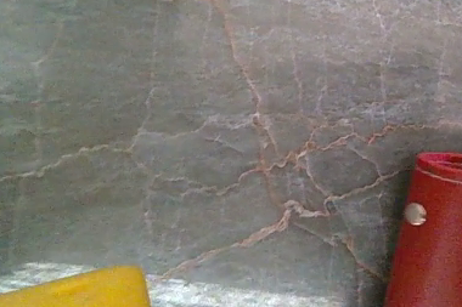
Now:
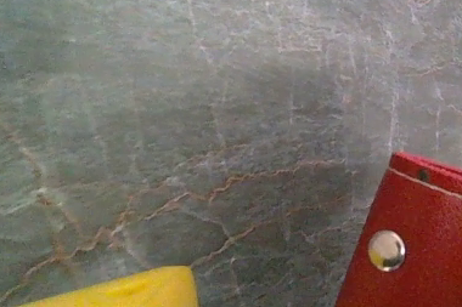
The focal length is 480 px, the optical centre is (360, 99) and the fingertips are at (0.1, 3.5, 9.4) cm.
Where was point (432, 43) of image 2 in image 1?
out of view
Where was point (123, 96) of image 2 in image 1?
[317, 48]
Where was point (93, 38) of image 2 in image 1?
[302, 0]
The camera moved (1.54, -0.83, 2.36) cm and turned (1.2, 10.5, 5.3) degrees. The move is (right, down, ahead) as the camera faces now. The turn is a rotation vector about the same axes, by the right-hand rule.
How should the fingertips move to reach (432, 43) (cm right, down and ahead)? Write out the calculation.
Match in image 1: out of view, so can't triangulate
Depth by eye ≈ 16.0 cm
Right of the camera = (x - centre x) × depth / focal length = (432 - 360) × 16.0 / 480 = 2.4 cm
Down from the camera = (y - centre y) × depth / focal length = (43 - 99) × 16.0 / 480 = -1.9 cm
Offset = (right, down, depth) - fingertips = (2.4, -1.9, 16.0) - (0.1, 3.5, 9.4) = (2.3, -5.4, 6.6) cm
Is that point where the fingertips would close? no
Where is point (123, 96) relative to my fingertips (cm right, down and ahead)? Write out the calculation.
Match in image 1: (317, 48)
Lens distortion: small
Without the rotation = (317, 48) rotated by (-1.2, -10.5, -5.3) degrees = (222, 65)
Parallax in x = 222 - 123 = 99 px
Pixels from centre = 222 - 360 = -138 px
Depth = (focal length × move right - pixels from centre × move ahead) / parallax = (480 × 1.54 - (-138) × 2.36) / 99 = (739.2 - (-325.68)) / 99 = 1064.88 / 99 = 10.8 cm
Right of the camera = (x - centre x) × depth / focal length = (123 - 360) × 10.8 / 480 = -5.3 cm
Down from the camera = (y - centre y) × depth / focal length = (96 - 99) × 10.8 / 480 = -0.1 cm
Offset = (right, down, depth) - fingertips = (-5.3, -0.1, 10.8) - (0.1, 3.5, 9.4) = (-5.4, -3.6, 1.4) cm
Is that point where the fingertips would close? no
